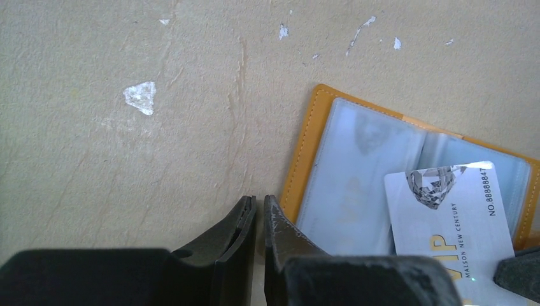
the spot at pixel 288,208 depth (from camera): 6.0 inches
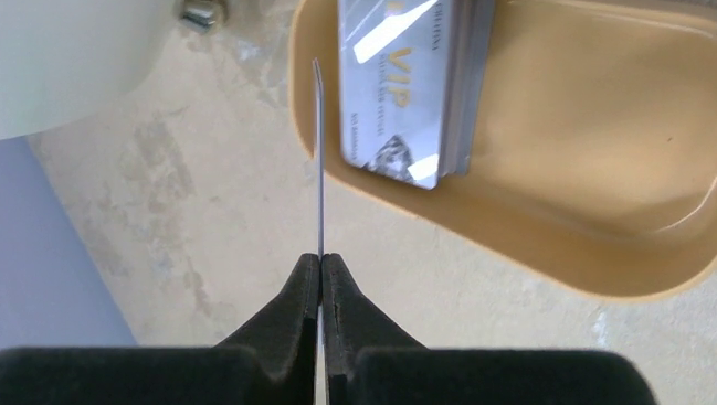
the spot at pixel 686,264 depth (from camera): 6.9 inches
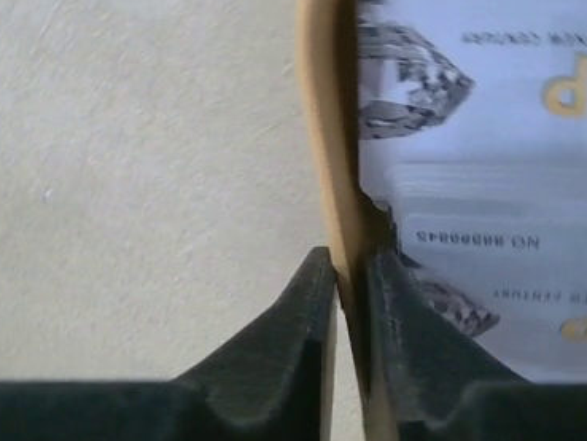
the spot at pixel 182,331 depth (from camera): 7.6 inches
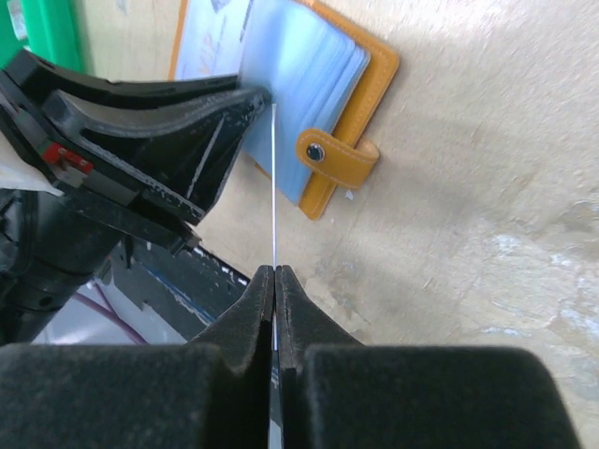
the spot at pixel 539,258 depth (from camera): 6.8 inches
